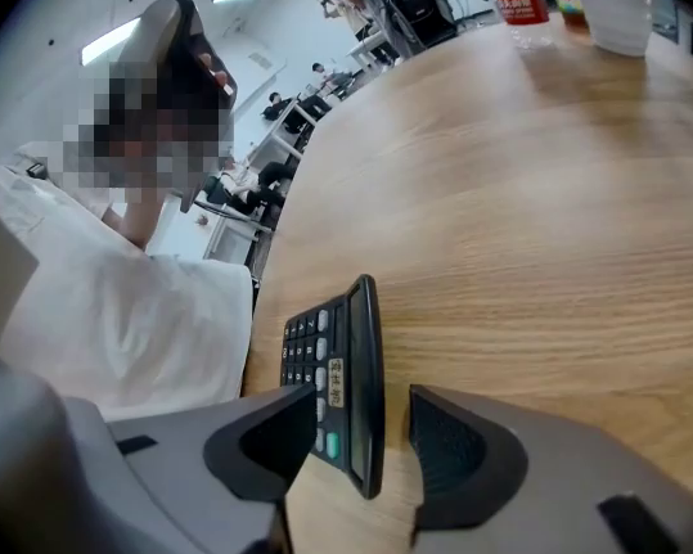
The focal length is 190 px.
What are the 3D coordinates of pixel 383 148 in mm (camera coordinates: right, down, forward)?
(44, -161, 218)

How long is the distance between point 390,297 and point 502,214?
0.099 m

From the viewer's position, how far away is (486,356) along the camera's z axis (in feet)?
0.285

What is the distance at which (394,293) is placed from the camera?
0.145 m

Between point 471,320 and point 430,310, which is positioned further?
point 430,310

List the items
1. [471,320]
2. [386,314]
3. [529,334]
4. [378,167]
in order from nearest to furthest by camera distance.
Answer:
1. [529,334]
2. [471,320]
3. [386,314]
4. [378,167]

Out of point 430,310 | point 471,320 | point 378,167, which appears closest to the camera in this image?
point 471,320

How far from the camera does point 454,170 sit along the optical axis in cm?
13.9

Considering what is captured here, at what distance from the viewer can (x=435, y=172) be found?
15.2 centimetres

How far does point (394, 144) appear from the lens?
20.6 centimetres

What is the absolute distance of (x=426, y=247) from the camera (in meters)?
0.138

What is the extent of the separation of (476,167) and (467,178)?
12 millimetres

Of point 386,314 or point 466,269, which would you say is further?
point 386,314

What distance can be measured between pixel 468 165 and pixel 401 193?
2.51 inches

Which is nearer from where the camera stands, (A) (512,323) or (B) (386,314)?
(A) (512,323)

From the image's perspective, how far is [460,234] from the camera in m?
0.121

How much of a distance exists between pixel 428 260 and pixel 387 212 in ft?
0.228

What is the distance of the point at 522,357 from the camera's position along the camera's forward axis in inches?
2.89

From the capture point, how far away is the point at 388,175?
19.4 cm

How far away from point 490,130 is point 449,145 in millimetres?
40

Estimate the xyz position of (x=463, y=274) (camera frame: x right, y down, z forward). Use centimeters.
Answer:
(7.4, -0.3, 11.2)

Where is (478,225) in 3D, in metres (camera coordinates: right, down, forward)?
(0.088, -0.036, 0.113)

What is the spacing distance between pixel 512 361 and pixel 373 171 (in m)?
0.226
